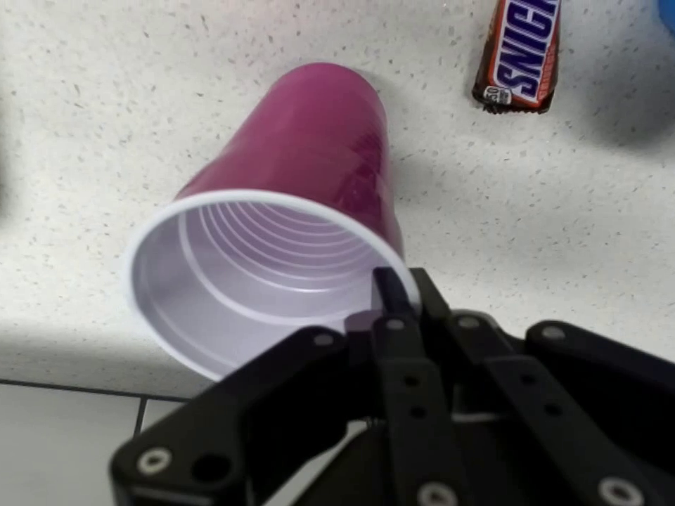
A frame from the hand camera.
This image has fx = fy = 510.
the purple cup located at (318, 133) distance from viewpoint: 17.2 centimeters.
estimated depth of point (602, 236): 33.5 centimeters.
